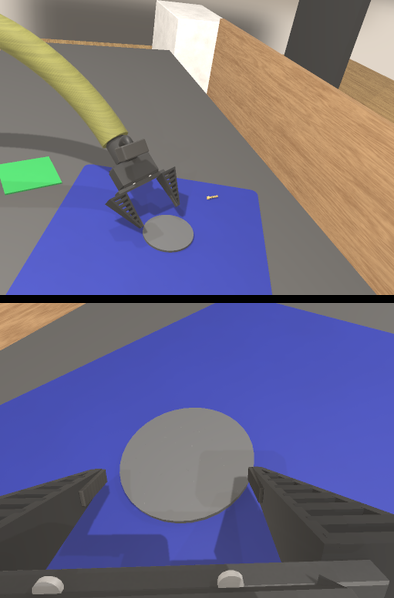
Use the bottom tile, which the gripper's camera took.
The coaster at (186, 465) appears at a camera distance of 5.2 in.
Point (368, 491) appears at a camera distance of 4.4 in.
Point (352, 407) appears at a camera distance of 5.8 in.
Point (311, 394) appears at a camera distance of 6.3 in.
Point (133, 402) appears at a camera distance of 7.1 in.
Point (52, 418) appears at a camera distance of 7.1 in.
